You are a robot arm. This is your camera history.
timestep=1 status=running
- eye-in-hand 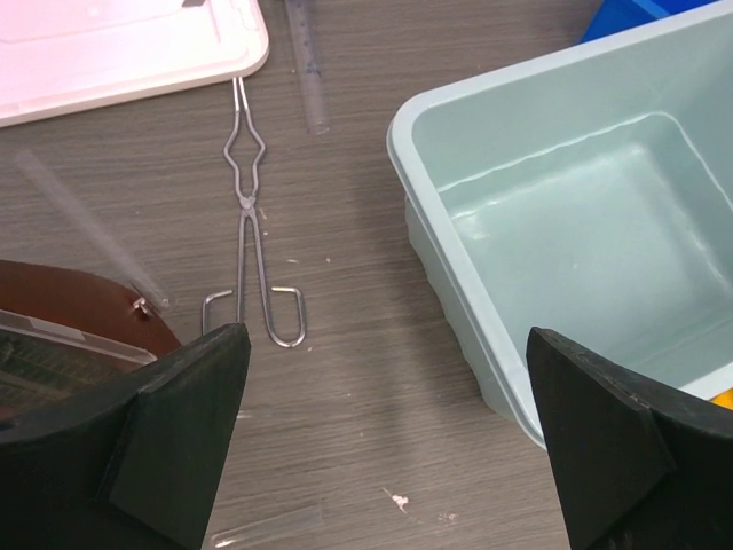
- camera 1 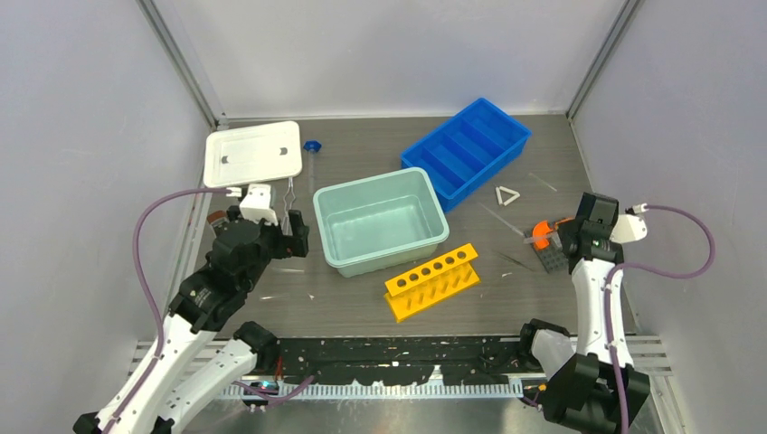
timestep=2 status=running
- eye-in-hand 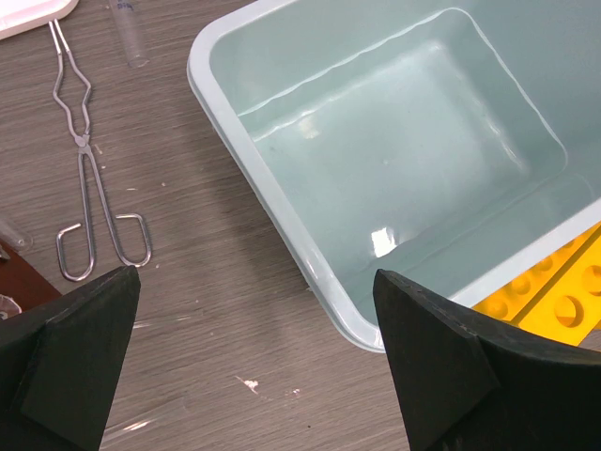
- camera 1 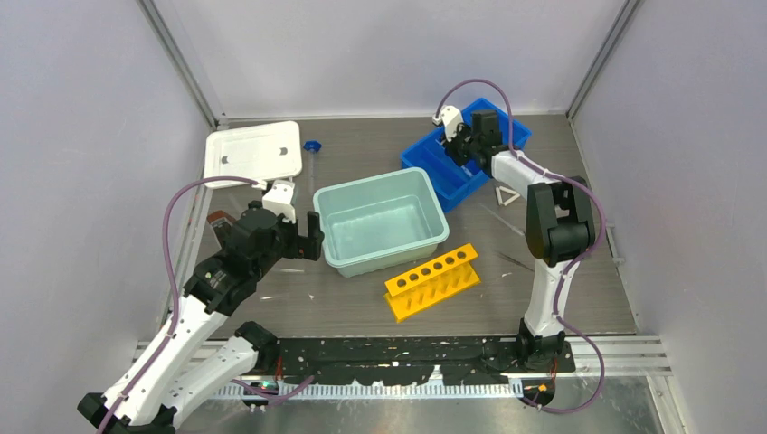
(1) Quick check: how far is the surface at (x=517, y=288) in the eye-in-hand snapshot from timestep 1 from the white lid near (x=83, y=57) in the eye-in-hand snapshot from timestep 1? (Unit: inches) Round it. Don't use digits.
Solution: seventeen inches
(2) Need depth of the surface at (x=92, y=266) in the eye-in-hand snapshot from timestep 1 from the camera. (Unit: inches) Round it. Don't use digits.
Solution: sixteen inches
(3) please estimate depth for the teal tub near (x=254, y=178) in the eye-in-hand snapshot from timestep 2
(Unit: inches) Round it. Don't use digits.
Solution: nine inches
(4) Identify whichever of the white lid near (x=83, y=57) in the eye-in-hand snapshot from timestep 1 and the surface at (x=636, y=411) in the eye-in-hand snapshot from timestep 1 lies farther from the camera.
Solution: the white lid near (x=83, y=57) in the eye-in-hand snapshot from timestep 1
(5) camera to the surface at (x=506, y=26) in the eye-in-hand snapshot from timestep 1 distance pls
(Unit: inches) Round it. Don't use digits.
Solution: nineteen inches
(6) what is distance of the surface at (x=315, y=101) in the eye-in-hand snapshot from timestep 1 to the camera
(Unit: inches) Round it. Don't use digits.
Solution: seventeen inches
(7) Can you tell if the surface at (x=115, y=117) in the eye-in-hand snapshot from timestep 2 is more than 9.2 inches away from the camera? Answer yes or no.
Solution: yes
